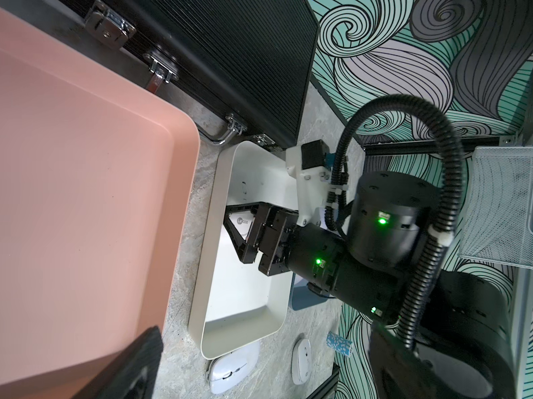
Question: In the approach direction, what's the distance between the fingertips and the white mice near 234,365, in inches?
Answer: 5.6 inches

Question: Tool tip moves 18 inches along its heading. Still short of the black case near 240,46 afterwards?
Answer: no

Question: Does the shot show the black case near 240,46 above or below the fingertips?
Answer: above

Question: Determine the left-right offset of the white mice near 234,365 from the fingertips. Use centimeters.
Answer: left 4.7 centimeters

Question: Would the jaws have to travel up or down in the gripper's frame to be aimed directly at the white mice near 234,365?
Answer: down

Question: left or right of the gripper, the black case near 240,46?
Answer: left

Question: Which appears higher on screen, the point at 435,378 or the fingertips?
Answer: the fingertips

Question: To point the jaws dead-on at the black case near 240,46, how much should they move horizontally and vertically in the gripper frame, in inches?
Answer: left 1.0 inches, up 4.8 inches

